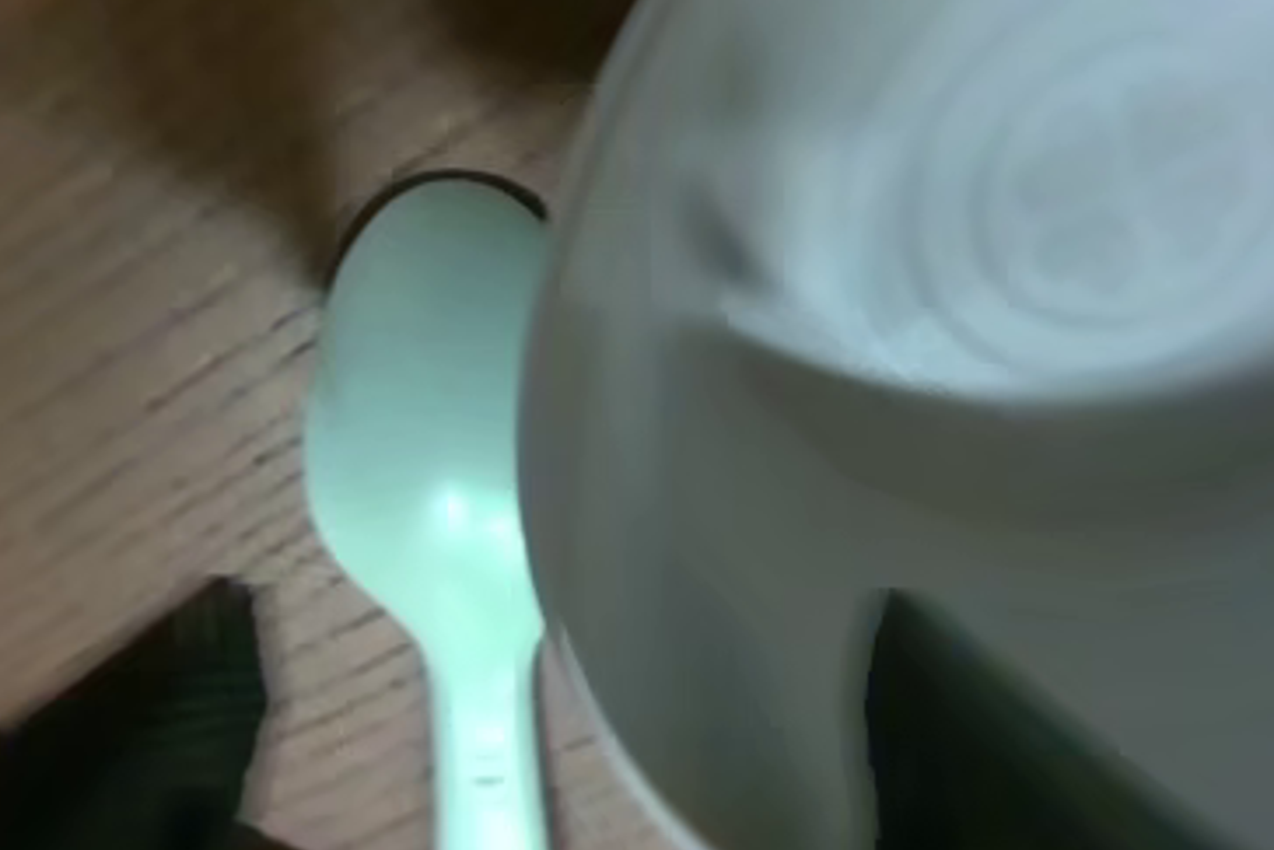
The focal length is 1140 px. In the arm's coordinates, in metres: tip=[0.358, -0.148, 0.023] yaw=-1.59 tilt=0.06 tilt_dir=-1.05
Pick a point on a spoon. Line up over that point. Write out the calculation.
Spoon: at (414, 383)
Going straight down, the gripper lands at: (536, 496)
Offset right in the image: about -0.012 m
Offset up in the image: about 0.014 m
Image right, in the arm's axes = (cos(yaw), sin(yaw)) = (cos(-1.59), sin(-1.59)) = (-0.019, -1.000)
Image up, in the arm's axes = (-sin(yaw), cos(yaw)) = (1.000, -0.019)
Move = offset right * image right + offset up * image up = -0.012 * (-0.019, -1.000) + 0.014 * (1.000, -0.019) = (0.014, 0.012) m
Target = tip + move = (0.358, -0.148) + (0.014, 0.012) = (0.372, -0.136) m
Distance to move = sqrt(0.014^2 + 0.012^2) = 0.018 m
Lined up to begin with (within 0.02 m)? 0.018 < 0.02, so yes
